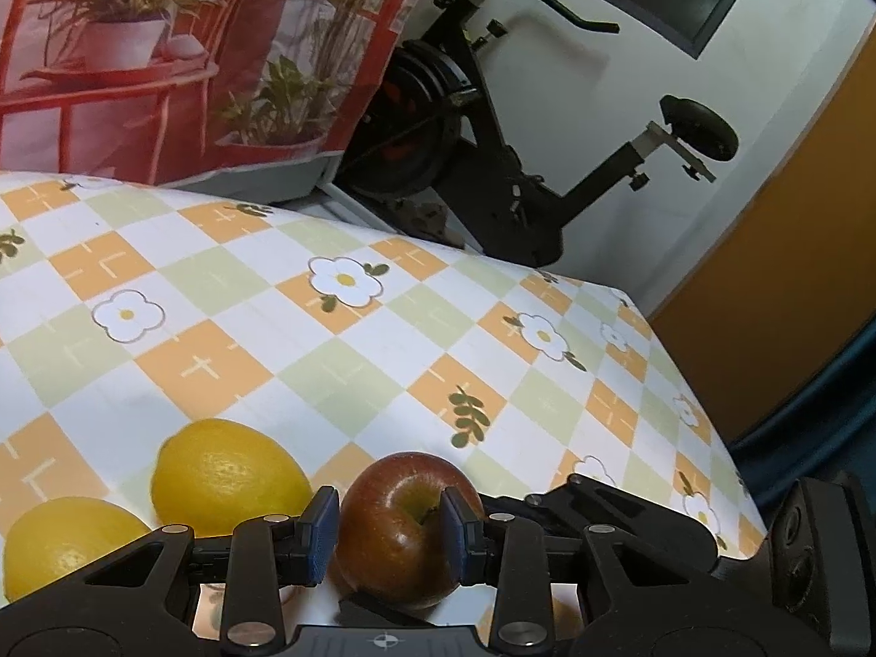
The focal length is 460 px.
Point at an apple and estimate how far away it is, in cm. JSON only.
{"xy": [390, 550], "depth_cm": 15.0}
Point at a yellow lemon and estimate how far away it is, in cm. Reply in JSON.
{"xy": [219, 475], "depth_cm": 14.9}
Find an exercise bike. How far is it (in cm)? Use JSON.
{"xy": [407, 147], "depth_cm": 115.1}
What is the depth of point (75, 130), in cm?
51.3
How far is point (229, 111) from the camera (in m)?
0.76
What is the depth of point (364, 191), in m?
1.29
